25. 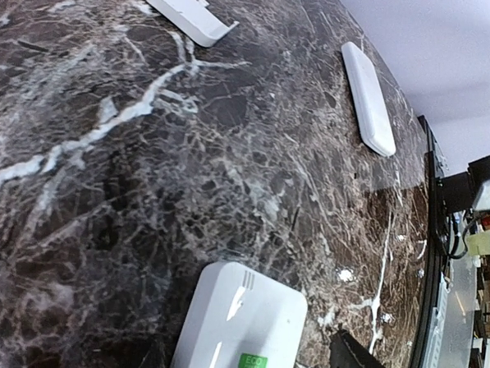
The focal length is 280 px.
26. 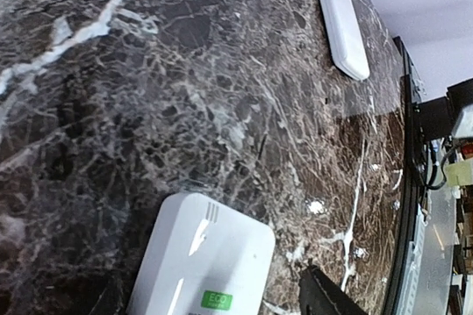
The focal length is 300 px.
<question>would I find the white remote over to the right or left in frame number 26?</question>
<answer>right</answer>
